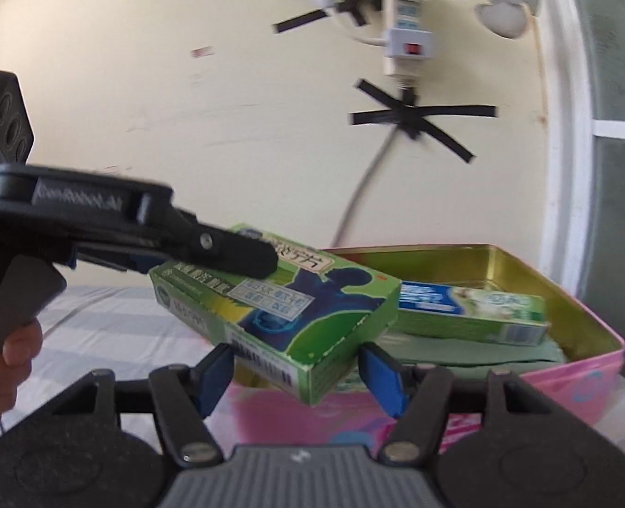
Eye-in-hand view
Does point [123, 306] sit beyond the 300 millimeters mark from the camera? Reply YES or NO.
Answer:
YES
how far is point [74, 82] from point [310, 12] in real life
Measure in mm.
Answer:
446
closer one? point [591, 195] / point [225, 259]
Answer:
point [225, 259]
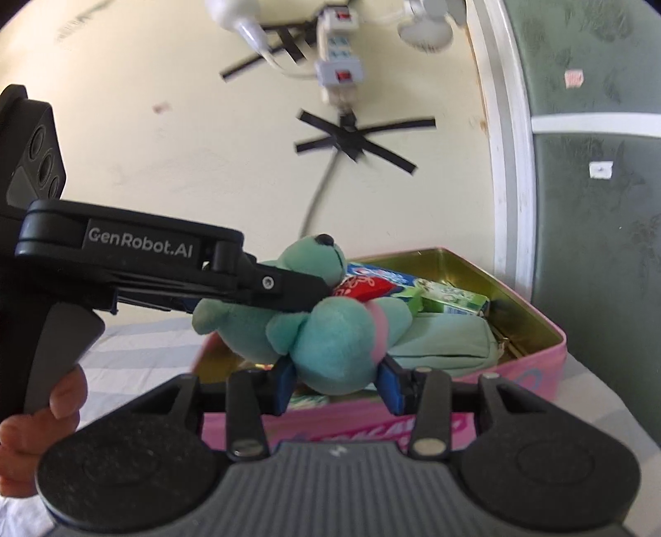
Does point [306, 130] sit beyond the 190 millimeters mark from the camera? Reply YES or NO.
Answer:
YES
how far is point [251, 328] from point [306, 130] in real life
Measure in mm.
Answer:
408
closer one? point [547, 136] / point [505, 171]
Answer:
point [547, 136]
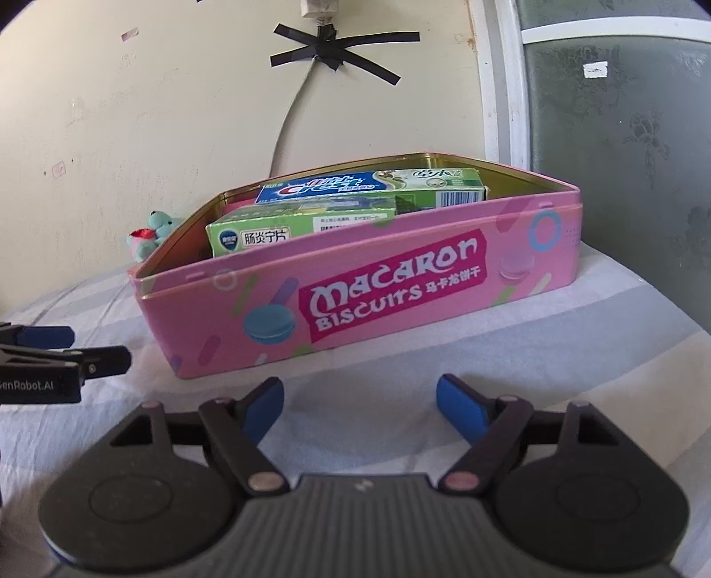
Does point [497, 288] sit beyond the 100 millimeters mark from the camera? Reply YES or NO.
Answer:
YES
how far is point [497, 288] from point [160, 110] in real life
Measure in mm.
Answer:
517
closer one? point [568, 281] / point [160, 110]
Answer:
point [568, 281]
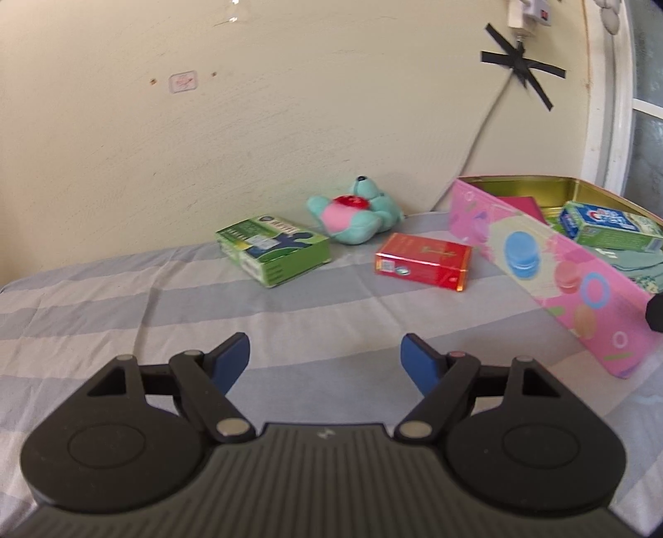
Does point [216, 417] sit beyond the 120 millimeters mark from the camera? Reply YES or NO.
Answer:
NO
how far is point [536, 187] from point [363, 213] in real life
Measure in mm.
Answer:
312
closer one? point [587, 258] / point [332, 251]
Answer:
point [587, 258]
